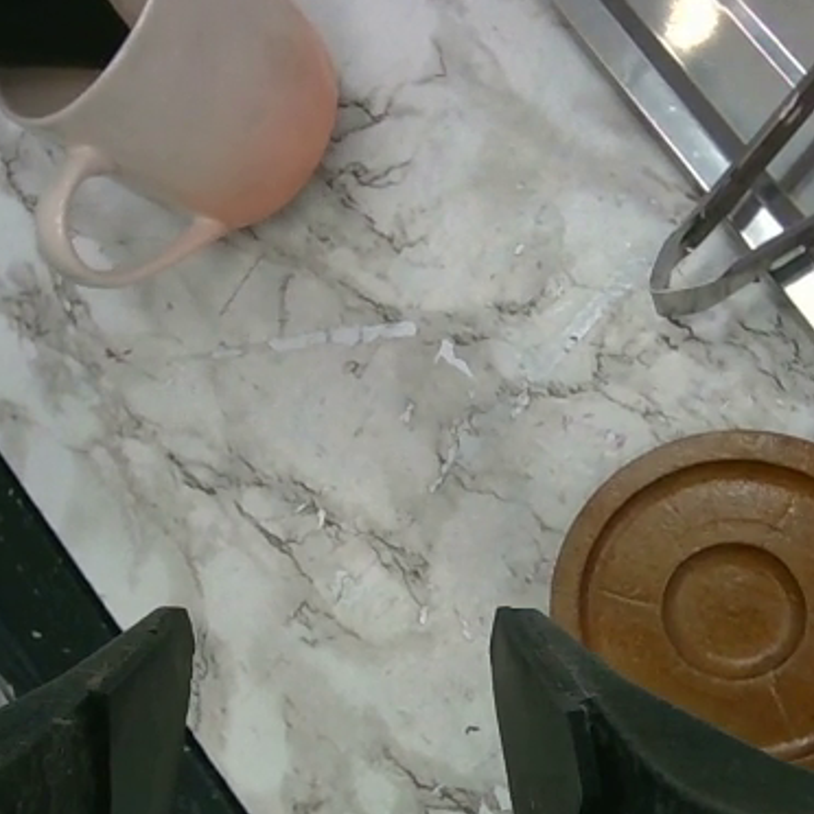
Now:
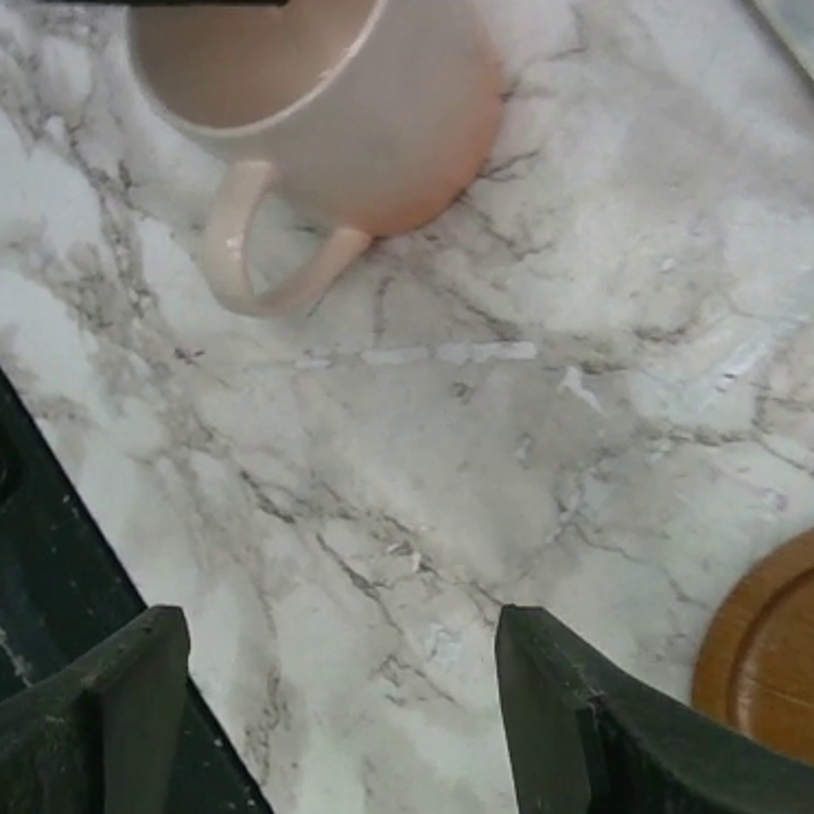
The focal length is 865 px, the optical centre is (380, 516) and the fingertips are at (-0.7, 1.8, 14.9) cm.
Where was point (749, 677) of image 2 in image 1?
[598, 587]
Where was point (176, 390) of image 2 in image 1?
[107, 386]
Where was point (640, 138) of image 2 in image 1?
[493, 146]
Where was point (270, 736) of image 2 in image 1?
[201, 686]
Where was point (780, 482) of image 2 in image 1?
[617, 423]
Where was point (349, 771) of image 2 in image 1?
[271, 709]
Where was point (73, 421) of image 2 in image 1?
[15, 420]
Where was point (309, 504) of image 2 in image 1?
[228, 476]
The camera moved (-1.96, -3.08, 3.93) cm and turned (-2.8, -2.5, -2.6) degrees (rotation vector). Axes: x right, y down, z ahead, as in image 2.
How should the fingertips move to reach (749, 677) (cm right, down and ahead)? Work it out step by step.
In image 1: (598, 587)
Lens distortion: small
Without the rotation = (598, 587) rotated by (2.8, 2.5, 2.6) degrees = (635, 556)
Parallax in y = 556 − 677 = -121 px
Pixels from centre = 556 − 516 = 40 px
Depth = (focal length × move down − pixels from centre × move ahead) ÷ parallax = (865 × (-3.08) − 40 × 3.93) ÷ (-121) = (-2664.2 − 157.2) ÷ (-121) = -2821.4 ÷ (-121) = 23.3 cm
Right of the camera = (x − centre x) × depth ÷ focal length = (749 − 380) × 23.3 ÷ 865 = 9.9 cm
Down from the camera = (y − centre y) × depth ÷ focal length = (677 − 516) × 23.3 ÷ 865 = 4.3 cm
From the fingertips = (right, down, depth) − fingertips = (9.9, 4.3, 23.3) − (-0.7, 1.8, 14.9) = (10.6, 2.5, 8.4) cm
Is that point where the fingertips would close? no
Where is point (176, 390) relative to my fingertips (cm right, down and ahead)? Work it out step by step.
In image 1: (107, 386)
Lens distortion: small
Without the rotation = (107, 386) rotated by (2.8, 2.5, 2.6) degrees = (153, 333)
Parallax in y = 333 − 390 = -57 px
Pixels from centre = 333 − 516 = -183 px
Depth = (focal length × move down − pixels from centre × move ahead) ÷ parallax = (865 × (-3.08) − (-183) × 3.93) ÷ (-57) = (-2664.2 − (-719.19)) ÷ (-57) = -1945.01 ÷ (-57) = 34.1 cm
Right of the camera = (x − centre x) × depth ÷ focal length = (176 − 380) × 34.1 ÷ 865 = -8.0 cm
Down from the camera = (y − centre y) × depth ÷ focal length = (390 − 516) × 34.1 ÷ 865 = -5.0 cm
From the fingertips = (right, down, depth) − fingertips = (-8.0, -5.0, 34.1) − (-0.7, 1.8, 14.9) = (-7.3, -6.8, 19.2) cm
Is that point where the fingertips would close? no
